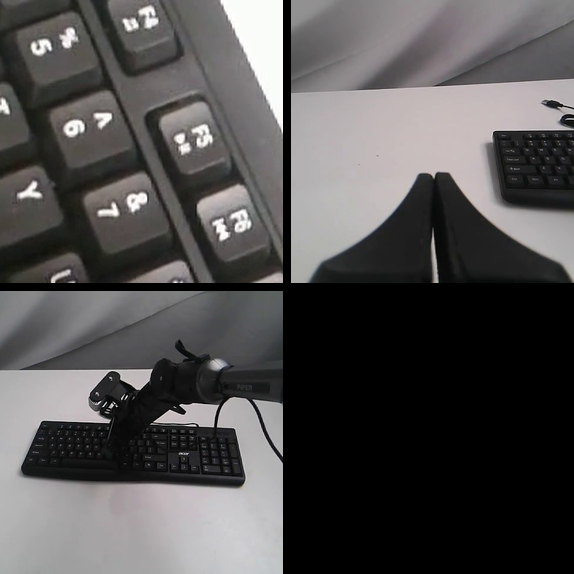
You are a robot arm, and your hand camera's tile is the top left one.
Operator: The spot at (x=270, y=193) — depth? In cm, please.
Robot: 14.4 centimeters
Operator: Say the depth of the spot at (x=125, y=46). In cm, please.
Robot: 14.9 centimeters
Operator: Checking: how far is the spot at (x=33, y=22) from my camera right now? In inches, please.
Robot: 6.0 inches
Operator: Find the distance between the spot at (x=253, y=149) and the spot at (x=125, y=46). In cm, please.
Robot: 3.5 centimeters
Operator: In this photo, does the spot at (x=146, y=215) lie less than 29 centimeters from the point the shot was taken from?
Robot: yes
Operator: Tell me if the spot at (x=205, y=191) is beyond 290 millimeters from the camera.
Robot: no
